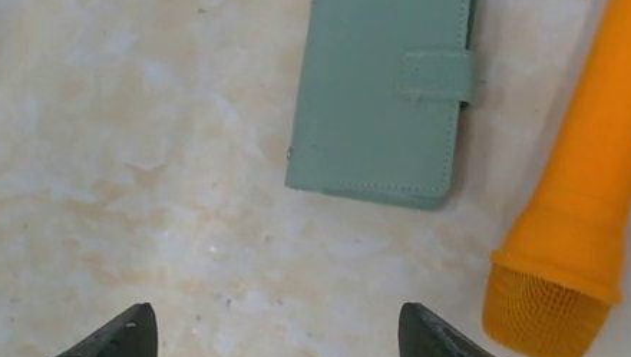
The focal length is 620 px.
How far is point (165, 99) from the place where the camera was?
34.0 cm

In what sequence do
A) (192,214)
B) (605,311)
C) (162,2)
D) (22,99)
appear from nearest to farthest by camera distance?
(605,311) → (192,214) → (162,2) → (22,99)

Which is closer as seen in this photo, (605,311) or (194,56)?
(605,311)

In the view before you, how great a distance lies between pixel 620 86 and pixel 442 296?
0.365ft

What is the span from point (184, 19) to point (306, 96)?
0.094 m

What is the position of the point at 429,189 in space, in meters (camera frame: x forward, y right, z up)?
(0.266, 0.048, -0.005)

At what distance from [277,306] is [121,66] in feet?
0.535

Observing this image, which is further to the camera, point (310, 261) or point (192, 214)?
point (192, 214)

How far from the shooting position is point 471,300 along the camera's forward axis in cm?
27.4

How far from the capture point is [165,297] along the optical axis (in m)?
0.325

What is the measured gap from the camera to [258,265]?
1.016 feet

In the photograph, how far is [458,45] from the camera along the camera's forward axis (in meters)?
0.270

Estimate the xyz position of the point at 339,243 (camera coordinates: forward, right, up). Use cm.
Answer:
(29.7, 1.1, -3.1)

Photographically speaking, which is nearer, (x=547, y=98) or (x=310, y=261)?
(x=547, y=98)

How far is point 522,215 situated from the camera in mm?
244

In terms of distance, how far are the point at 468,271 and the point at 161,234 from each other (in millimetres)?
161

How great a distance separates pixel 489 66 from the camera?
11.18 inches

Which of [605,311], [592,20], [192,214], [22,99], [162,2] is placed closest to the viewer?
[605,311]

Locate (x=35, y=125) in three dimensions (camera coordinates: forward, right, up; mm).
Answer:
(369, -168, 32)

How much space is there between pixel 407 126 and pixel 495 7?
6.8cm

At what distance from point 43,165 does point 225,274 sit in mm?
137

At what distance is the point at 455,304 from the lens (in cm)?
27.6

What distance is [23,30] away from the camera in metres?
0.381
